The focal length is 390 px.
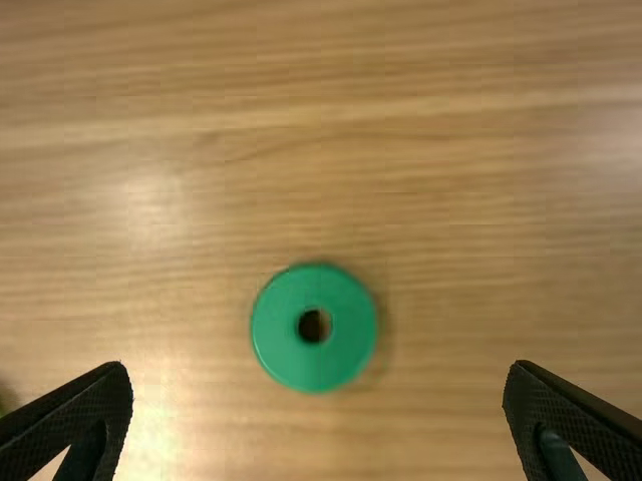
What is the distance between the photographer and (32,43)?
0.23m

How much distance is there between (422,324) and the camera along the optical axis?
18.8cm

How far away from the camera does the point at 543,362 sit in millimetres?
181

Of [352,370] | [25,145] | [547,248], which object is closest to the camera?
[352,370]

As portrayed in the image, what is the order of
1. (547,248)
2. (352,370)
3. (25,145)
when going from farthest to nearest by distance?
(25,145)
(547,248)
(352,370)

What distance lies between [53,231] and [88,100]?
0.08m

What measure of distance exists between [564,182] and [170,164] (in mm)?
207

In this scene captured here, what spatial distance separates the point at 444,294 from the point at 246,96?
0.491 feet

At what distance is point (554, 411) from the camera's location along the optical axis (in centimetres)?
7.4

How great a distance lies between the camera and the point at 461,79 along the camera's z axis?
210 millimetres

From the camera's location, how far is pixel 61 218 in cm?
21.0

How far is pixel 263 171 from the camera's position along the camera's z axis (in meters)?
0.21

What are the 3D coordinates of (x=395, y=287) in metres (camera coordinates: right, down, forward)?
(0.040, 0.022, 0.192)

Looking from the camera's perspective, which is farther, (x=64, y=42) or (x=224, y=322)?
(x=64, y=42)

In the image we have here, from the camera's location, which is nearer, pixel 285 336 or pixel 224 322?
pixel 285 336

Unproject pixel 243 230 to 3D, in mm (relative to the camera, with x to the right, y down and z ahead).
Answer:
(-37, -6, 202)

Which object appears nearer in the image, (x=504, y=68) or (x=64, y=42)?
(x=504, y=68)

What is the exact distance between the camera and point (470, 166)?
20.1 centimetres

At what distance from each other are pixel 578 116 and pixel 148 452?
275 millimetres

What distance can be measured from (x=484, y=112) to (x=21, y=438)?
0.732 feet

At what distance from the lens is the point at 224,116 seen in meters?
0.21

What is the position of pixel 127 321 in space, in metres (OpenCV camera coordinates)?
(-0.095, 0.040, 0.198)

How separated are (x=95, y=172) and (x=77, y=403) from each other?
172 mm
